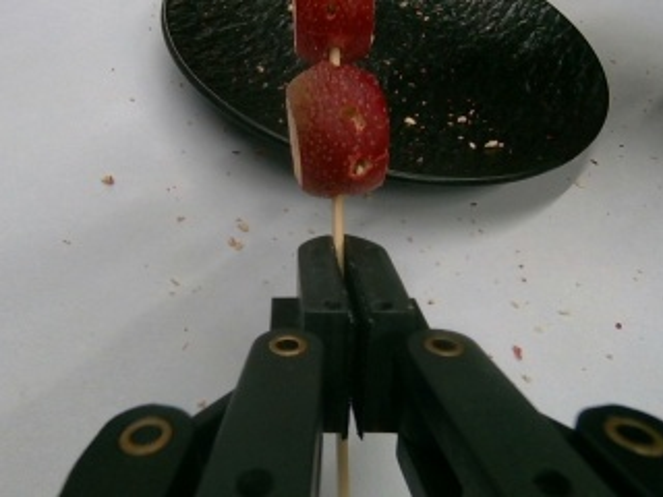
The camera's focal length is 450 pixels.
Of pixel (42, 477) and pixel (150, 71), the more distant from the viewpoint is pixel (150, 71).
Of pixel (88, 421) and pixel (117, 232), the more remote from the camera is pixel (117, 232).
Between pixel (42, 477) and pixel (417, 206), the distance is fifteen centimetres.
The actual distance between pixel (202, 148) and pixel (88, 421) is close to eleven centimetres.
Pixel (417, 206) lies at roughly eighteen centimetres from the camera.
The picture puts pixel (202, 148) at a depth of eighteen centimetres.
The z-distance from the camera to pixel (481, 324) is sixteen centimetres.
